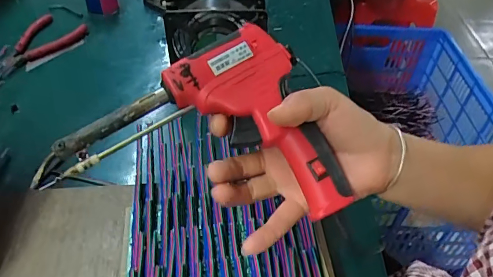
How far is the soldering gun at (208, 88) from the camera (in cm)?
30.0
